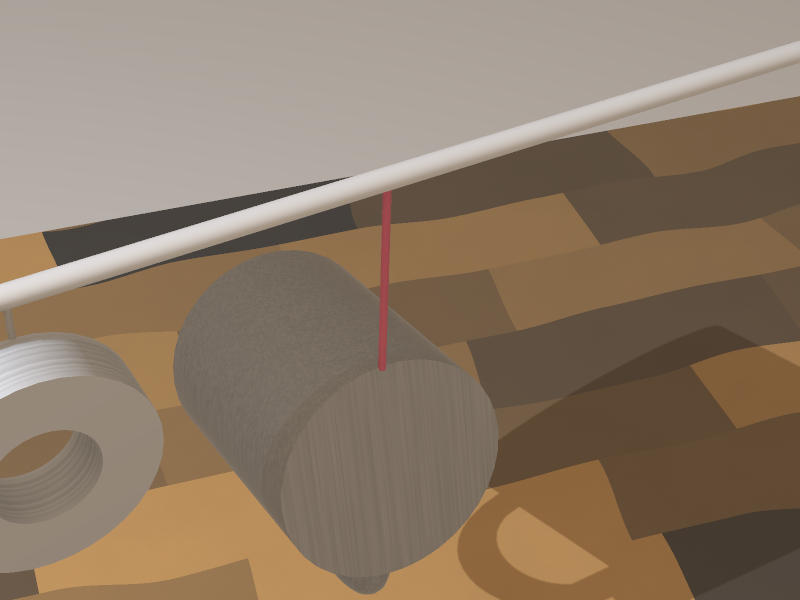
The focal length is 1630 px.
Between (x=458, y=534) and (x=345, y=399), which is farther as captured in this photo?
(x=458, y=534)

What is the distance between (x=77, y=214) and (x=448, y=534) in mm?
1671

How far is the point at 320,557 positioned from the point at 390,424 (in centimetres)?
4.9

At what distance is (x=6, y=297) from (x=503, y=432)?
34.7 cm

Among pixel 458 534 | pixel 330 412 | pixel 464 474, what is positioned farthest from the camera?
pixel 458 534

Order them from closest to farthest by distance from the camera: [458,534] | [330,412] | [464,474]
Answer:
[330,412]
[464,474]
[458,534]

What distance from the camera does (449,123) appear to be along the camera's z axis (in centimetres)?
232.5

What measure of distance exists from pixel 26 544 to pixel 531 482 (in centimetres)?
30.0

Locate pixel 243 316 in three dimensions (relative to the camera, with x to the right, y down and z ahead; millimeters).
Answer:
(-52, 6, 545)

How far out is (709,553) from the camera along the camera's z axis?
26.30 inches

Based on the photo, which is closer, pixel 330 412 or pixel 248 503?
pixel 330 412

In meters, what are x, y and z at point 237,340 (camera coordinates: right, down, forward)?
(-0.054, 0.013, 0.540)

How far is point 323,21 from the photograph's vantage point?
8.287ft

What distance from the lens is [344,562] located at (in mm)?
524

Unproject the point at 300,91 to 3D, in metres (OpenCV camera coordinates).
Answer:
(-0.145, -0.304, 2.376)

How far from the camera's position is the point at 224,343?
21.44 inches

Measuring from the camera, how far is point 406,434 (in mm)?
515

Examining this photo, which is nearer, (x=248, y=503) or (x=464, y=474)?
(x=464, y=474)

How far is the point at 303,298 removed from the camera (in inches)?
21.34

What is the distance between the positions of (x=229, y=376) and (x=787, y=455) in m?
0.29

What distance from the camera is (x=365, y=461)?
1.677ft

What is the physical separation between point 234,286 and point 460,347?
0.714ft

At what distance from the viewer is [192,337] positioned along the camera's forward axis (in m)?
0.56
